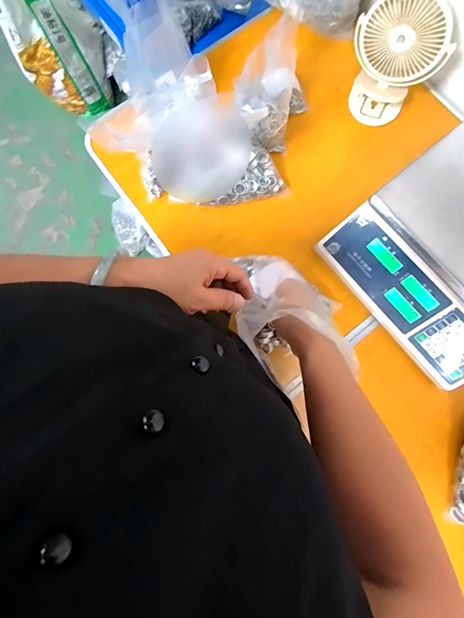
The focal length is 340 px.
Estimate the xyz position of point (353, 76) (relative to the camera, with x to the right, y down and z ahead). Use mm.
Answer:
(238, -459, 564)

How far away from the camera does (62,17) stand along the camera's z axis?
3.065 ft

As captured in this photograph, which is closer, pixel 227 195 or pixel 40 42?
pixel 227 195

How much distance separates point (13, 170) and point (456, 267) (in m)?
1.582

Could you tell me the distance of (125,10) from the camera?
19.62 inches

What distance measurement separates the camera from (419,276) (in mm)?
482

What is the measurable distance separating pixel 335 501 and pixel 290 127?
560mm

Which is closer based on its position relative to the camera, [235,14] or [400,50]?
[400,50]

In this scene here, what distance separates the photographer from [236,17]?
2.253 ft

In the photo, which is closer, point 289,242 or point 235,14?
point 289,242

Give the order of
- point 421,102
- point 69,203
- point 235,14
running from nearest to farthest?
point 421,102
point 235,14
point 69,203

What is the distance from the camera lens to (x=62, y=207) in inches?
51.70

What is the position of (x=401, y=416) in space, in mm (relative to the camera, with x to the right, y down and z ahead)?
(264, 152, 557)

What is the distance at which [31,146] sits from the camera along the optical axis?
1314mm

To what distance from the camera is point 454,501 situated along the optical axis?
0.536 m

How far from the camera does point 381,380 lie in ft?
1.819

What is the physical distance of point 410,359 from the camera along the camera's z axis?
54.6cm

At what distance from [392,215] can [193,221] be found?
330 millimetres

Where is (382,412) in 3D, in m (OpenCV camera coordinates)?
(0.237, 0.148, 0.560)

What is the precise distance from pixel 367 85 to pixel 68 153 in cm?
115.9

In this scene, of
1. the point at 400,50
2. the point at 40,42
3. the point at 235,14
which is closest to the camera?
the point at 400,50

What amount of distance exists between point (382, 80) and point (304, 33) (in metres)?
0.201

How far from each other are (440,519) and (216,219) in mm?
568
